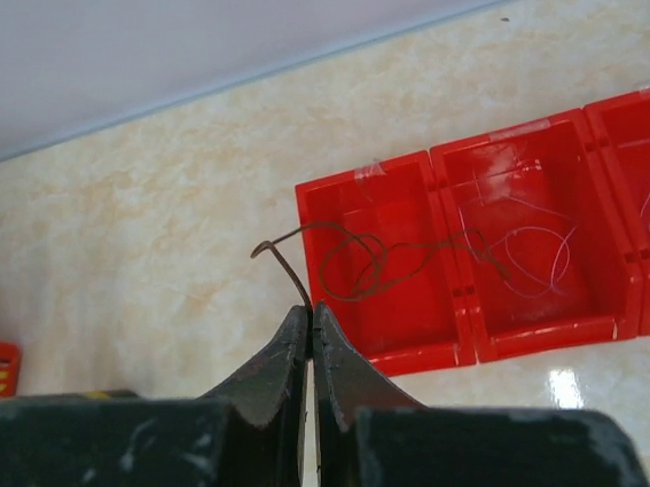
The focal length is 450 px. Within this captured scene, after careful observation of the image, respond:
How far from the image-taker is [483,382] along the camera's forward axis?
394mm

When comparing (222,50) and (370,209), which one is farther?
(222,50)

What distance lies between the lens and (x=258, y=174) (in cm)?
50.9

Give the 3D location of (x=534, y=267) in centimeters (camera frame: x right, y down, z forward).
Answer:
(18.9, 2.2, 40.3)

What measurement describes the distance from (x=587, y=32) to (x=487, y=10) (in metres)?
0.101

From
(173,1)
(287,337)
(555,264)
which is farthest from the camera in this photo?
(173,1)

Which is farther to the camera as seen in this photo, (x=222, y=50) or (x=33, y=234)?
(x=33, y=234)

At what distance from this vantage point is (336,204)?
0.429 meters

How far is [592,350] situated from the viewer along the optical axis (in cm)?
37.6

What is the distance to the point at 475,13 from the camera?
48.3 centimetres

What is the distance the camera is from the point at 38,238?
580 mm

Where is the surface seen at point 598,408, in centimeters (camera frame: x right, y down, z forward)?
(22.6, 13.6, 36.5)

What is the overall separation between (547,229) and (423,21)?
26.6cm

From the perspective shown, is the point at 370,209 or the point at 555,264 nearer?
the point at 555,264

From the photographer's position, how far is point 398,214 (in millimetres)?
447

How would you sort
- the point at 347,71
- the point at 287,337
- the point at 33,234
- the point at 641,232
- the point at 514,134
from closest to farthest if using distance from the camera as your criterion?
the point at 287,337
the point at 641,232
the point at 514,134
the point at 347,71
the point at 33,234

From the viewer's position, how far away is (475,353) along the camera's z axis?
36.0 cm

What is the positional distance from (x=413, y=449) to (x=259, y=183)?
0.487 meters

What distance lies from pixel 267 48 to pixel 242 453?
0.542 m

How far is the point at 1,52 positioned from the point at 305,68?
323 mm

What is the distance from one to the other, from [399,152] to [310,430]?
0.408 meters

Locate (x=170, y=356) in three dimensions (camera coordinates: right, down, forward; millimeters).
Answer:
(-169, 124, 486)

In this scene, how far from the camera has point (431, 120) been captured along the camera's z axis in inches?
18.38
